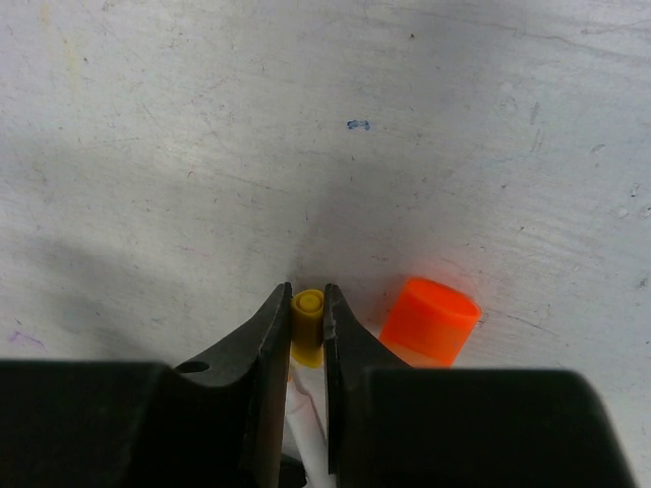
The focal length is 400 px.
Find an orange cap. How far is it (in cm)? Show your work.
Position in the image: (432, 319)
Opposite edges: (395, 304), (462, 344)
Span in the image = sqrt((462 - 395)^2 + (344 - 304)^2) = 78 px
Real span: about 2.5 cm
Distance from the camera = focal length * real span / span in the image = 400 * 2.5 / 78 = 12.8 cm
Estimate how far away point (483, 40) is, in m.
0.101
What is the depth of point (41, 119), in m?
0.151
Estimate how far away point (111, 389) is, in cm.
3.3
